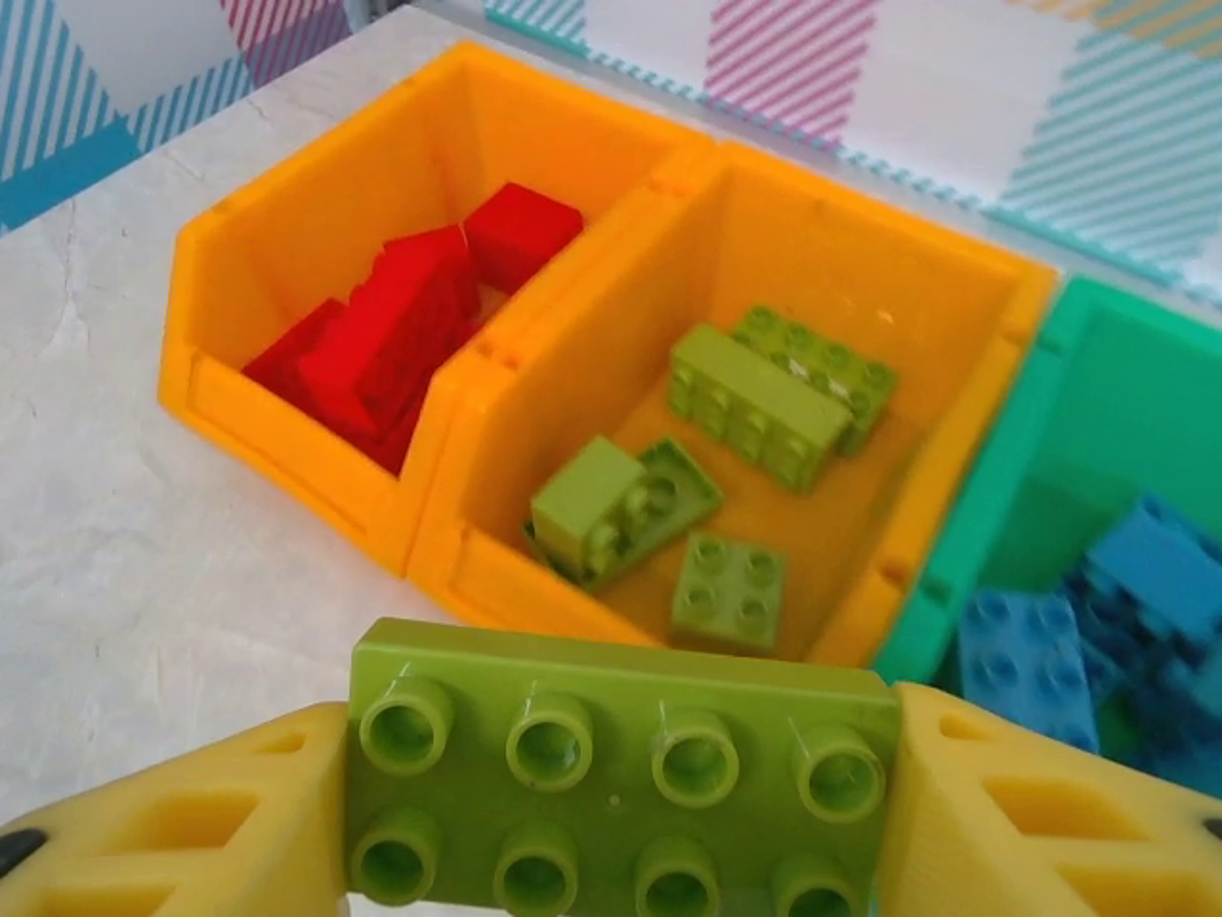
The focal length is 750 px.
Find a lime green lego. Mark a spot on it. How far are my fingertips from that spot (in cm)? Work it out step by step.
Where the fingertips would meet: pixel (614, 744), depth: about 9.3 cm
Lime green lego: pixel (621, 765), depth: about 7.8 cm
Forward = object depth - fingertip depth = 7.8 - 9.3 = -1.5 cm
Right of the fingertips: about 0.1 cm
Down from the fingertips: about -0.3 cm
Total distance = sqrt(forward^2 + right^2 + down^2) = sqrt((-1.5)^2 + 0.1^2 + (-0.3)^2) = 1.5 cm
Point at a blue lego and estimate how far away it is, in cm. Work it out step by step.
Pixel: (1020, 648)
Edges: (961, 672), (1083, 672)
Span in pixels = 1083 - 961 = 122 px
Real span: about 3.0 cm
Distance from the camera = focal length * real span / span in pixels = 750 * 3.0 / 122 = 18.4 cm
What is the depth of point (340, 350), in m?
0.243
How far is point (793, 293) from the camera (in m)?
0.280
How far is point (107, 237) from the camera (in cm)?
35.8
